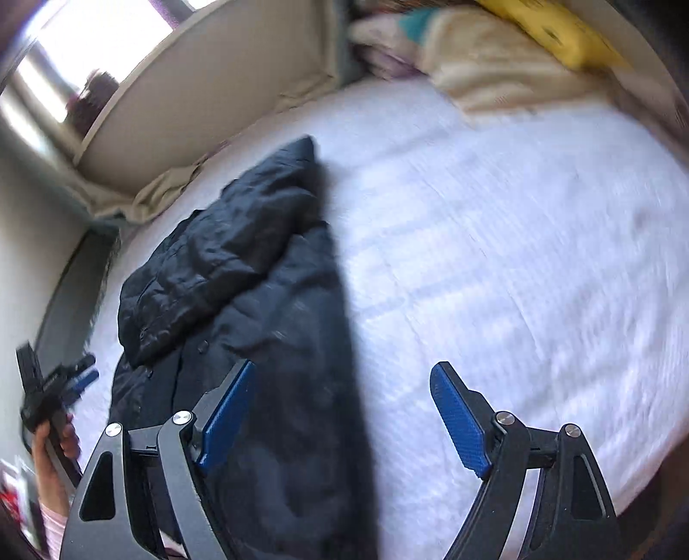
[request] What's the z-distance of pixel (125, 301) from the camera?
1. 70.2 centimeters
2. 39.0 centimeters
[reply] 2.
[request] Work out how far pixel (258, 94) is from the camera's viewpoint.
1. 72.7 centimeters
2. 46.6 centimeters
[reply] 1.
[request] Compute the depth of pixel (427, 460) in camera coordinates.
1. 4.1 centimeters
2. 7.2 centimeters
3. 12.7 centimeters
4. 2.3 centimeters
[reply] 3.
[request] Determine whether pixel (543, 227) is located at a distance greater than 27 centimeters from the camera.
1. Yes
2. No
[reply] 2.
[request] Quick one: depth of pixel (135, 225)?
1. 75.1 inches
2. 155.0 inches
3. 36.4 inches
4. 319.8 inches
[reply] 3.
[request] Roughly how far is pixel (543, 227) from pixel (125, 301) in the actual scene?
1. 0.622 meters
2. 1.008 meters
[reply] 1.
